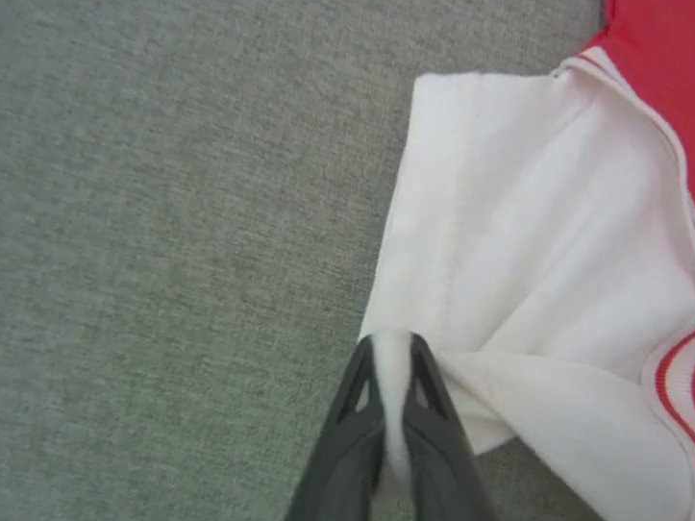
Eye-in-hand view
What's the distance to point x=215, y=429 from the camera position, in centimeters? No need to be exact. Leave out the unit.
11

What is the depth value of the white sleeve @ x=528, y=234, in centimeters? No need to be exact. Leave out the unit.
12

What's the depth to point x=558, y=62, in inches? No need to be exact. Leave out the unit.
6

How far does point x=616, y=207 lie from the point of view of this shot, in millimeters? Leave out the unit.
127

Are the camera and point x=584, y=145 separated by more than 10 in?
nope

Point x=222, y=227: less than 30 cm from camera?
yep

